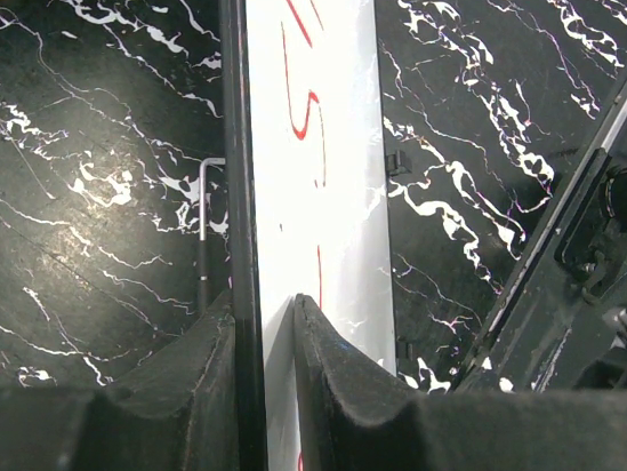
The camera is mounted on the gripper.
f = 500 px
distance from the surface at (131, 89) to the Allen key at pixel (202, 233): 116 mm
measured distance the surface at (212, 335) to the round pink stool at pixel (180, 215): not in the image
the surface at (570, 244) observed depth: 488 mm
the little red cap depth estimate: little red cap not visible
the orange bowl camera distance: not in this picture
